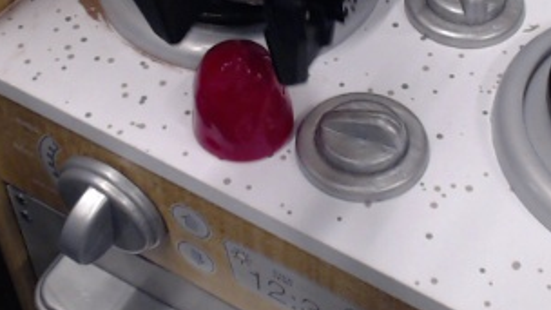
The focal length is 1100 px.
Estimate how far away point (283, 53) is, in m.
0.39
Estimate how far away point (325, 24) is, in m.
0.40
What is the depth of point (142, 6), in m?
0.41
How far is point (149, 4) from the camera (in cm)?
40.9
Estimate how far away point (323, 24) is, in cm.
40.4
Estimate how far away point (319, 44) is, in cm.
41.1
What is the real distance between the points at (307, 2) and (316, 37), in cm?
4.0
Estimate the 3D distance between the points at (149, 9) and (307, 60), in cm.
6.6
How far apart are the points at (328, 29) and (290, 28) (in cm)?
3.6
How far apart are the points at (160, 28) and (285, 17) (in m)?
0.07
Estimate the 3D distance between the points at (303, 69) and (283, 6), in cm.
3.6
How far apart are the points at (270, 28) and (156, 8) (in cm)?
5.3
